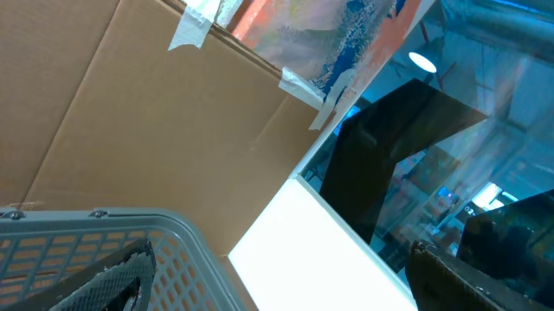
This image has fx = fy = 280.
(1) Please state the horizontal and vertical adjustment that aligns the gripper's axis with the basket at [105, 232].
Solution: The sideways and vertical offset from the gripper's axis to the basket at [105, 232] is 27.5cm to the left and 23.1cm down.
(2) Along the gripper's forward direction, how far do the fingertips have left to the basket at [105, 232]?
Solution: Around 27.1cm forward.
